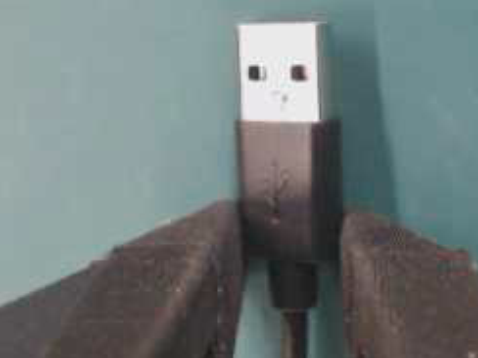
[request] In the real world, how long is the USB plug? Give it in centimetres. Digits only.
[reply] 3.3
[request] Range to the USB plug? Give it in centimetres. Digits only.
[reply] 17.7
[request] Would the USB plug make it through a 3 cm-wide passage? Reply YES or NO.
[reply] YES
